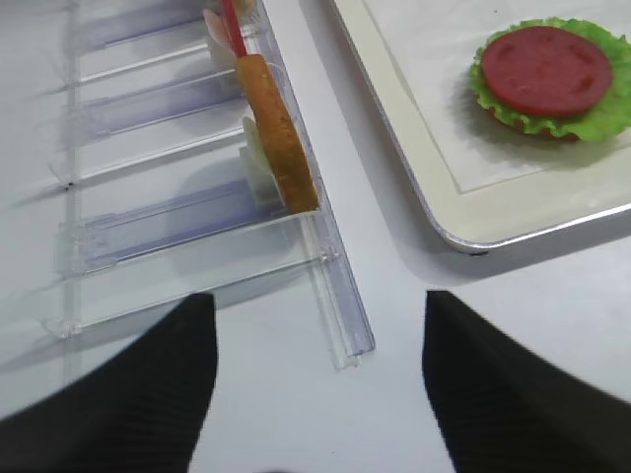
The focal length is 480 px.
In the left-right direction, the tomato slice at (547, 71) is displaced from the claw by 15.5cm to the right.
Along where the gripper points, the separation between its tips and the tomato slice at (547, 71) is 23.3cm.
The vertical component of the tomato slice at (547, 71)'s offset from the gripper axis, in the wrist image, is 4.0cm up.
